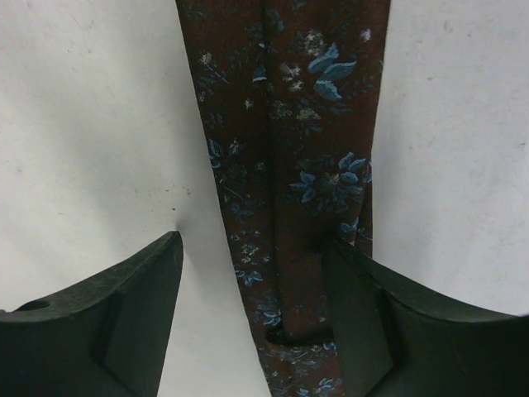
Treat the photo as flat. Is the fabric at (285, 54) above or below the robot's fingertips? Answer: above
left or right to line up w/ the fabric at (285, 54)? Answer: right
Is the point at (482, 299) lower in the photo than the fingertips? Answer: yes
